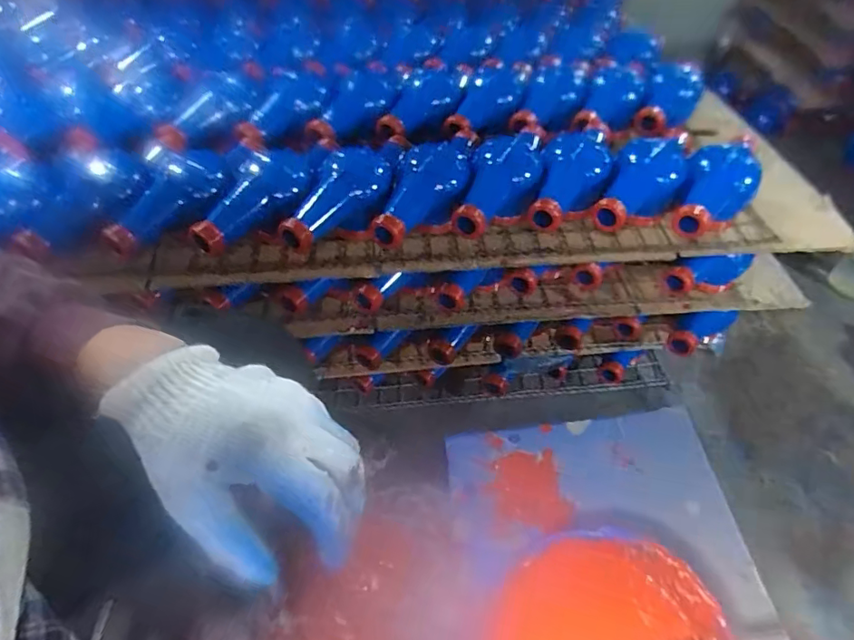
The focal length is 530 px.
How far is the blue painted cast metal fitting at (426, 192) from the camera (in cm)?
66.4
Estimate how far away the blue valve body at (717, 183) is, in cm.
68.5
